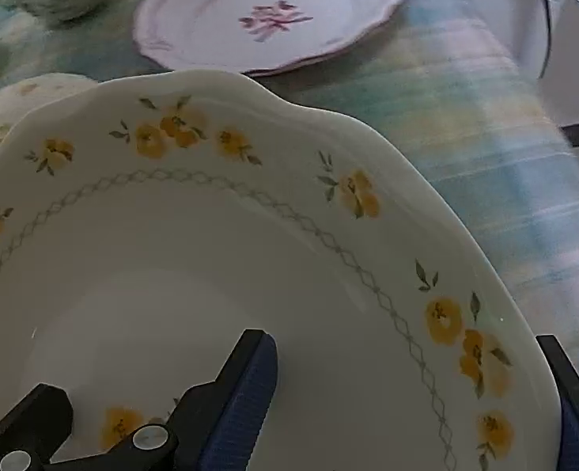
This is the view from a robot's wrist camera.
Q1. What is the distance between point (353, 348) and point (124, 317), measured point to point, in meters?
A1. 0.069 m

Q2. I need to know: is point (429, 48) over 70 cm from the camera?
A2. No

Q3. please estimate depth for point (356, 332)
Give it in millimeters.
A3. 113 mm

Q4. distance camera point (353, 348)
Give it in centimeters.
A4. 11.3 cm

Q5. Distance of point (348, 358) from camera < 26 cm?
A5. Yes

